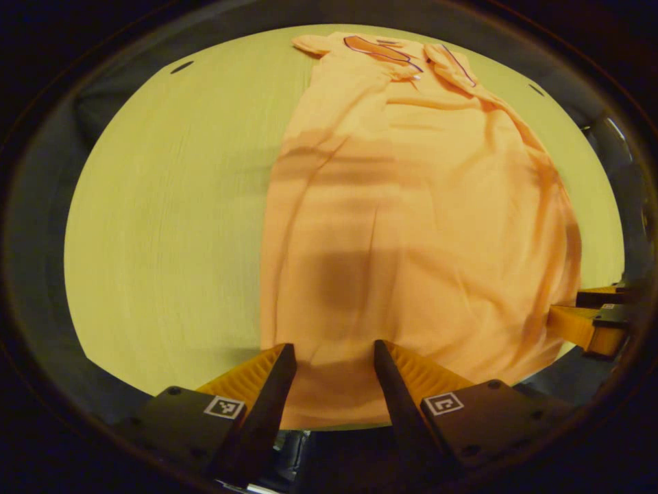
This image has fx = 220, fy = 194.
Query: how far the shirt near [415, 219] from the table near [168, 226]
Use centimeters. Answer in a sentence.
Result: Taking depth into account, the shirt near [415, 219] and the table near [168, 226] are 20.0 cm apart.
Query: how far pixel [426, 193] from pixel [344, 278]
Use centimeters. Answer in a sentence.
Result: Taking depth into account, pixel [426, 193] and pixel [344, 278] are 9.0 cm apart.
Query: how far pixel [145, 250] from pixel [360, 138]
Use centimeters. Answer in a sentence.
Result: Taking depth into account, pixel [145, 250] and pixel [360, 138] are 21.8 cm apart.
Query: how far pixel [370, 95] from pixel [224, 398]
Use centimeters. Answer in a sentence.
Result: Taking depth into account, pixel [370, 95] and pixel [224, 398] are 26.5 cm apart.
